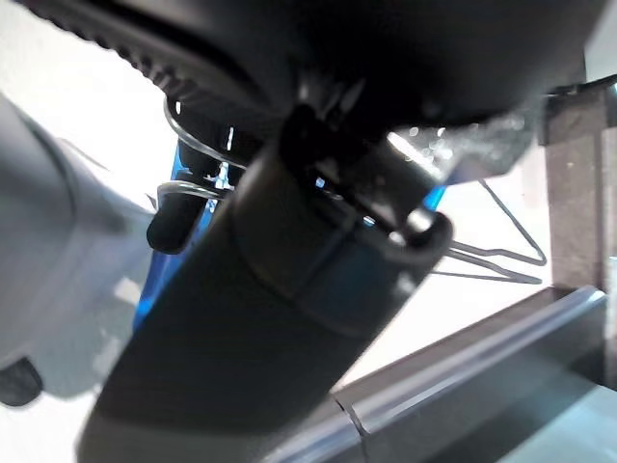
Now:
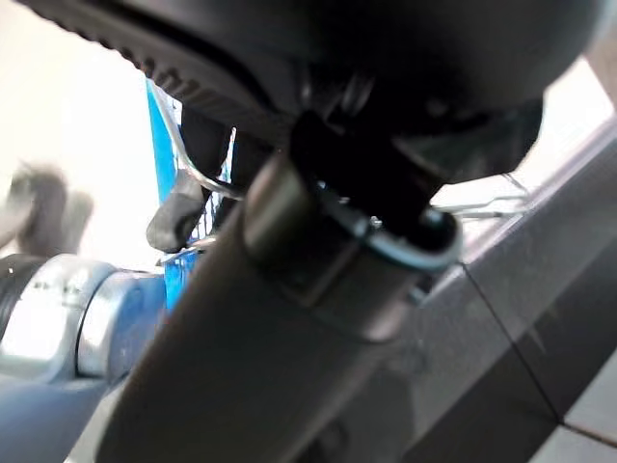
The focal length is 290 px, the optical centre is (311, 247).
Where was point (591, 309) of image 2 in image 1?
out of view
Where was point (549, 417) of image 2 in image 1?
out of view
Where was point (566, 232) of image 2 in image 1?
[469, 417]
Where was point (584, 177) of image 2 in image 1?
[503, 372]
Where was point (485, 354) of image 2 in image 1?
out of view
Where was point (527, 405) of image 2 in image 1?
out of view
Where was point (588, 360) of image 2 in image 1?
out of view
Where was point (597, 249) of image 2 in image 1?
[488, 432]
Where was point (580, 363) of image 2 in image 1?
out of view
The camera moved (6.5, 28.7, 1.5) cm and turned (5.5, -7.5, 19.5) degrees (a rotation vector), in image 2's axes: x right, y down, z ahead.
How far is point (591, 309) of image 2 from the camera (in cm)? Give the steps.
Same point in image 1: out of view, so can't triangulate
Estimated depth ≈ 49.7 cm
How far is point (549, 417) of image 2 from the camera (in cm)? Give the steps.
Same point in image 1: out of view, so can't triangulate
Estimated depth ≈ 45.0 cm
